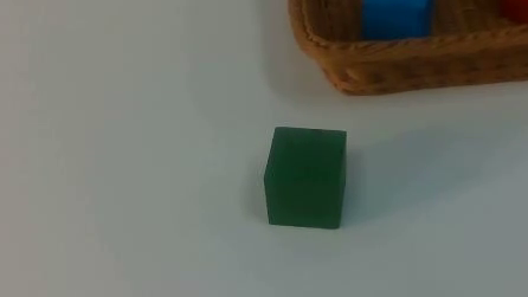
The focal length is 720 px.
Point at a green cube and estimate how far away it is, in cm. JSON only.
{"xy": [306, 170], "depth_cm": 47.0}
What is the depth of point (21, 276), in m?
0.483
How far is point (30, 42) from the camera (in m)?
0.647
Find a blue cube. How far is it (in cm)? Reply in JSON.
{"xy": [398, 5], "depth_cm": 56.0}
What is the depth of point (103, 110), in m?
0.587
